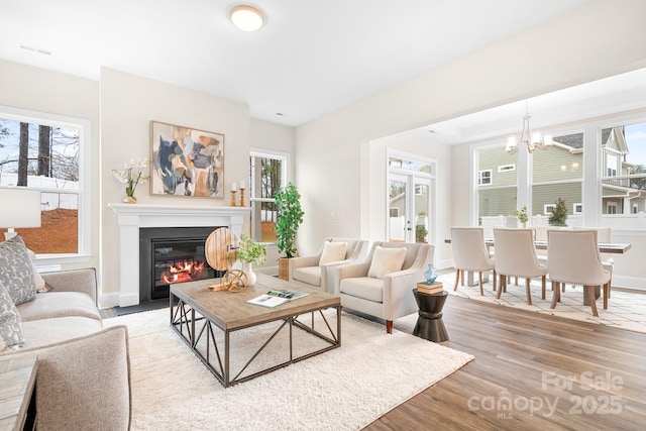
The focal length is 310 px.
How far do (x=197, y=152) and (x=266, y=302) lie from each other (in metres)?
3.07

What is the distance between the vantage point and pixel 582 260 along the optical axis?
3.47m

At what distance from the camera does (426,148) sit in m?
6.55

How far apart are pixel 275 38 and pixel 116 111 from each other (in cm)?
230

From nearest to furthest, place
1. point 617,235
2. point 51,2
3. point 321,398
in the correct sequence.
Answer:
point 321,398 → point 51,2 → point 617,235

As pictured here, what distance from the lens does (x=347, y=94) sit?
4.68m

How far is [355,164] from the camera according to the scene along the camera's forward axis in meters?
5.01

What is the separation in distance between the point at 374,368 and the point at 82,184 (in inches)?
170

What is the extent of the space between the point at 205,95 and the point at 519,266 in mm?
5042

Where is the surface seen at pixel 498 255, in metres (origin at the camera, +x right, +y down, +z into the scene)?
(2.40, 0.55, 4.23)

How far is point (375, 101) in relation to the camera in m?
4.62

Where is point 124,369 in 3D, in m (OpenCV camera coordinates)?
(-0.79, 0.61, 1.22)

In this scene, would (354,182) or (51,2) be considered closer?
(51,2)

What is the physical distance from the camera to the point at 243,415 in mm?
1710

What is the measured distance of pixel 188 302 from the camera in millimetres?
2518

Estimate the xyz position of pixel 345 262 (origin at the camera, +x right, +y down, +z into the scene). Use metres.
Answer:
(0.28, 0.59, 3.82)

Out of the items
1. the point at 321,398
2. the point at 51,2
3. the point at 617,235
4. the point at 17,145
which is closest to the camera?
the point at 321,398

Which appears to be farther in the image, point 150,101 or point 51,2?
point 150,101

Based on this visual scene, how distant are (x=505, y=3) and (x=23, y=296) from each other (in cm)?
442

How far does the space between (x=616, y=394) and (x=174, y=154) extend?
5042 millimetres

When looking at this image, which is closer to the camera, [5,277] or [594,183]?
[5,277]

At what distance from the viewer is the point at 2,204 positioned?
262cm

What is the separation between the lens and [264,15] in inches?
113
